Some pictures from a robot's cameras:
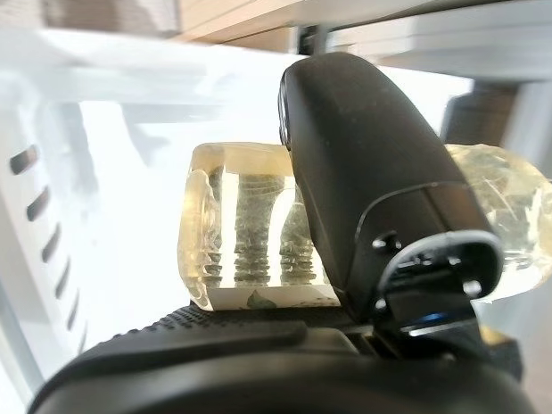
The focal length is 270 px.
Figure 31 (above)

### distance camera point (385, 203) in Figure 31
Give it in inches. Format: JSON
{"estimate_in": 1.9}

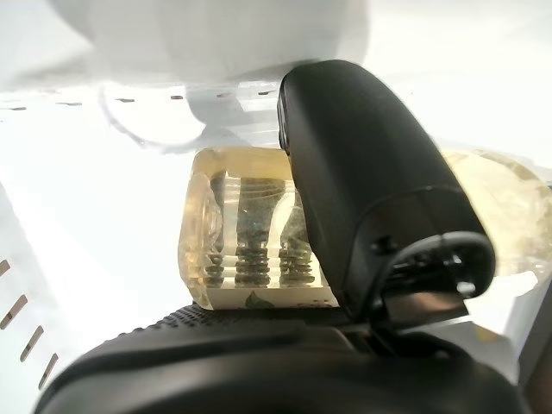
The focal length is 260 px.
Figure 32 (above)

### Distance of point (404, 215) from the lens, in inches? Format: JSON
{"estimate_in": 1.8}

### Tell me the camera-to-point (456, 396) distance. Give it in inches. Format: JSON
{"estimate_in": 1.6}

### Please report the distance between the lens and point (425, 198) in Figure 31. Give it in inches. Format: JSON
{"estimate_in": 1.9}

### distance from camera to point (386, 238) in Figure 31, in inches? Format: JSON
{"estimate_in": 1.9}

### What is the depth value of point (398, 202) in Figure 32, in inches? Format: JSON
{"estimate_in": 1.9}

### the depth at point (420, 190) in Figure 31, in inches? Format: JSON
{"estimate_in": 1.9}

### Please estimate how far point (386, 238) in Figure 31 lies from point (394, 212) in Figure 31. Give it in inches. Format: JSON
{"estimate_in": 0.2}

